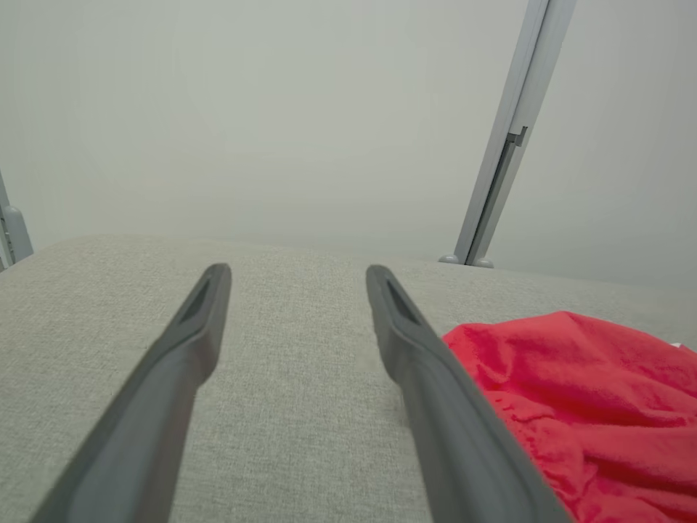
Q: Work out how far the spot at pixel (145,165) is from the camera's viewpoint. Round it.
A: Around 68 centimeters.
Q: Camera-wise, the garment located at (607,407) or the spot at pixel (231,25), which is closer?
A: The garment located at (607,407).
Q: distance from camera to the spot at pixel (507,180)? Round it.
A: Around 70 centimeters.
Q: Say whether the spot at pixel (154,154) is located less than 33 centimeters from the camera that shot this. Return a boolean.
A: False
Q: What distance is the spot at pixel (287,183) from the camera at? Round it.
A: Around 70 centimeters.
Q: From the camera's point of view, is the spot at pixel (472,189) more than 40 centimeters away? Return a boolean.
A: True
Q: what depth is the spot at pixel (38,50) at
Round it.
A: Around 57 centimeters.
